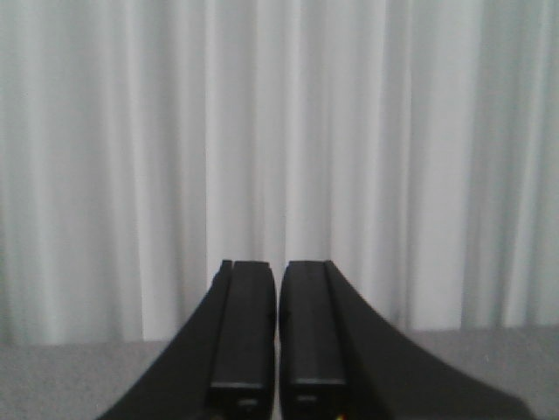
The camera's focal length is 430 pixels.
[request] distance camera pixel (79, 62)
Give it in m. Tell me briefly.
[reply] Pixel (79, 62) lies at roughly 0.68 m from the camera.
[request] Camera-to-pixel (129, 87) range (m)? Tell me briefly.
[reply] Relative to the camera, pixel (129, 87) sits at a depth of 0.69 m.
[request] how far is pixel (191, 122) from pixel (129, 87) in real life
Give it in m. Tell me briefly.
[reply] In the real scene, pixel (129, 87) and pixel (191, 122) are separated by 0.11 m, point to point.
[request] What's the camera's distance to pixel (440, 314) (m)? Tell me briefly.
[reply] Pixel (440, 314) is at a depth of 0.78 m.
